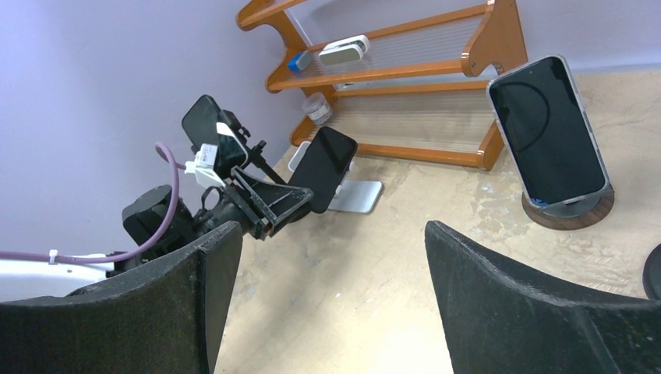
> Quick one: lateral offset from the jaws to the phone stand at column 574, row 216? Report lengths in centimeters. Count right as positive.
27.2
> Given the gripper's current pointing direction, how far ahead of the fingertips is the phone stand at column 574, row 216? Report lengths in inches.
5.3
